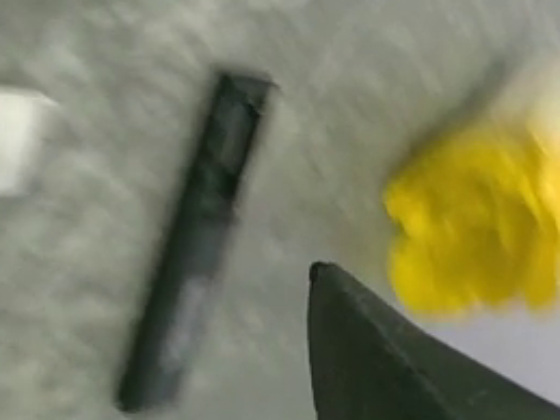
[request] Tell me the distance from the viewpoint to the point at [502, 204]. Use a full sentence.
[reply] The point at [502, 204] sits 54.0 cm from the camera.
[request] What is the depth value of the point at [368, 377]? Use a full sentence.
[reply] The distance from the camera to the point at [368, 377] is 10.3 cm.
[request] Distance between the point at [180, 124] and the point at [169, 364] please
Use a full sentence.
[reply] Measured point to point, the point at [180, 124] and the point at [169, 364] are 10.6 cm apart.
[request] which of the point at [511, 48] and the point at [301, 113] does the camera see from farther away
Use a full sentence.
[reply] Of the point at [511, 48] and the point at [301, 113], the one farther from the camera is the point at [511, 48].
